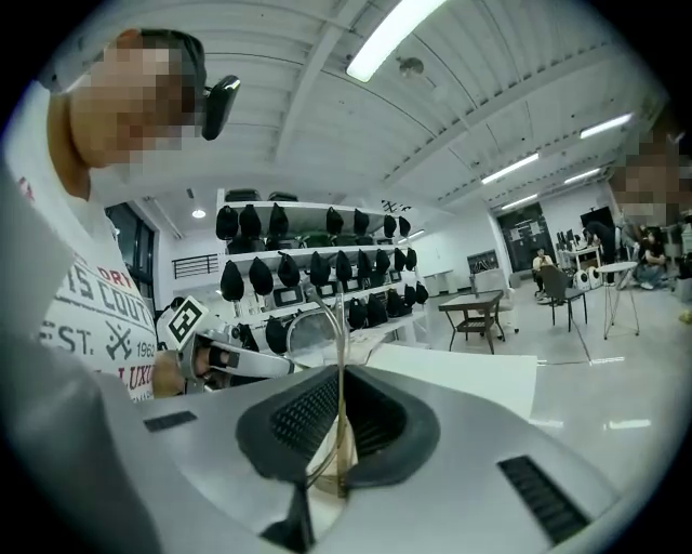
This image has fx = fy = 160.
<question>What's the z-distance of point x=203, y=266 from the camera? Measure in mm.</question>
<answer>approximately 5158 mm</answer>
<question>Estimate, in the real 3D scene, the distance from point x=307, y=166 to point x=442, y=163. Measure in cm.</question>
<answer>approximately 239.0 cm</answer>
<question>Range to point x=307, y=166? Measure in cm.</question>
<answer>approximately 202.5 cm</answer>
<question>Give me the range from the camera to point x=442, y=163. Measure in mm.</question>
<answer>approximately 2342 mm</answer>
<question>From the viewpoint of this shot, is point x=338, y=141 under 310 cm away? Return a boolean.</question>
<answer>true</answer>
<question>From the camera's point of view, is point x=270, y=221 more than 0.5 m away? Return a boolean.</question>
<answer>true</answer>
